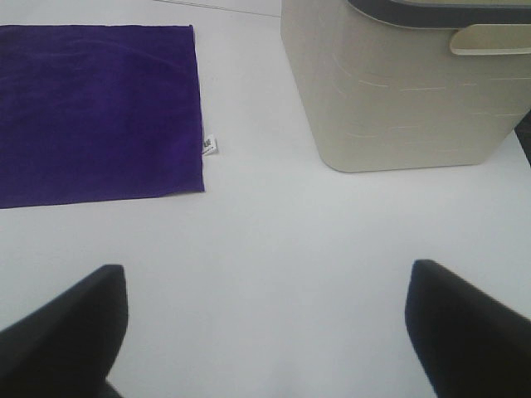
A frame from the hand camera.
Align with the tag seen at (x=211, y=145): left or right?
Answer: left
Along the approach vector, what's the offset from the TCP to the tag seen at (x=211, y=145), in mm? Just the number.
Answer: 359
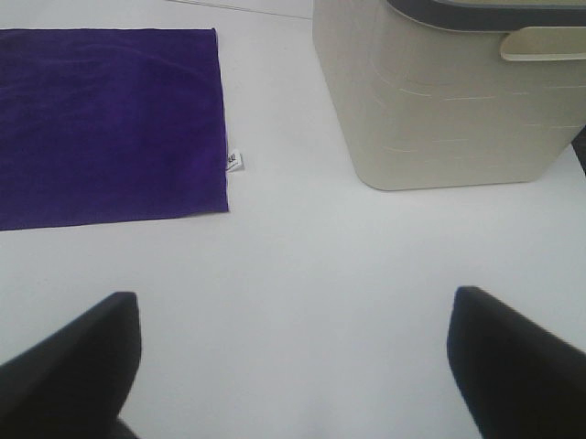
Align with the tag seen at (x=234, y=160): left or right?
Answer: left
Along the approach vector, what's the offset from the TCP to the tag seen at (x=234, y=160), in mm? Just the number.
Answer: 362
